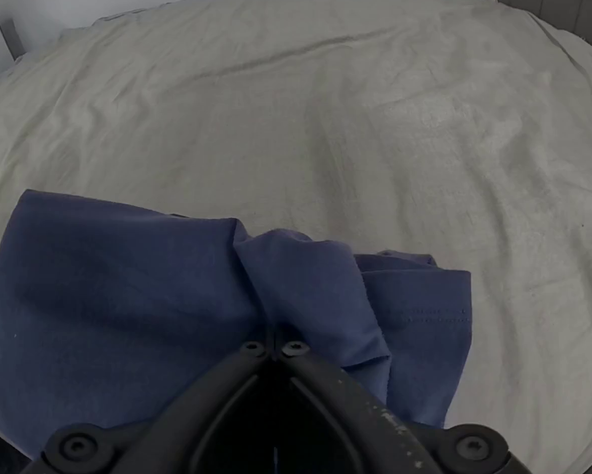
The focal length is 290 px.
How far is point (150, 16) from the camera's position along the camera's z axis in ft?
1.763

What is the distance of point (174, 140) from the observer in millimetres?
211

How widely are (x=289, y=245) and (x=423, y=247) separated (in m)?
0.084

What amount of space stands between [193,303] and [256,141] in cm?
13.5

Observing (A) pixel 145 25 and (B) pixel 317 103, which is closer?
(B) pixel 317 103

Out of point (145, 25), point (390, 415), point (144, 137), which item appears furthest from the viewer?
point (145, 25)

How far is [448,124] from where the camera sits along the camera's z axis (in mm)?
203

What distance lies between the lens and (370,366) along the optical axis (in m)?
0.097

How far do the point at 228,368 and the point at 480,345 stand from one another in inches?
4.72

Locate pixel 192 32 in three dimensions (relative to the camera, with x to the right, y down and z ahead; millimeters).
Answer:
(-168, -333, 366)

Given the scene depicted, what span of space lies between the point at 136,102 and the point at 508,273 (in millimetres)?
352

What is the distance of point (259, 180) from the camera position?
0.600ft

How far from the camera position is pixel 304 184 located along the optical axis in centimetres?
17.9

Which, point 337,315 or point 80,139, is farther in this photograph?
point 80,139

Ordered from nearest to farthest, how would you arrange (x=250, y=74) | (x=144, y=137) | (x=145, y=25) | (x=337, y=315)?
1. (x=337, y=315)
2. (x=144, y=137)
3. (x=250, y=74)
4. (x=145, y=25)

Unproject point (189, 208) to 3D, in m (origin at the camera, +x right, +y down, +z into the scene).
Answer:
(-0.068, -0.017, 0.173)

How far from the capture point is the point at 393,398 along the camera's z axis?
0.325 feet

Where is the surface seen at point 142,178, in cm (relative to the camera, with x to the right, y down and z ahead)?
(-11.5, -4.2, 19.0)

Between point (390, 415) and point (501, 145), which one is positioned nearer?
point (390, 415)

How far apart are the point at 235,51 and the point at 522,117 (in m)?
0.334

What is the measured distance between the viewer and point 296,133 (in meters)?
0.206

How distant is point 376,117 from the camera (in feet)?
0.695

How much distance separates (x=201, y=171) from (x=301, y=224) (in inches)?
3.30
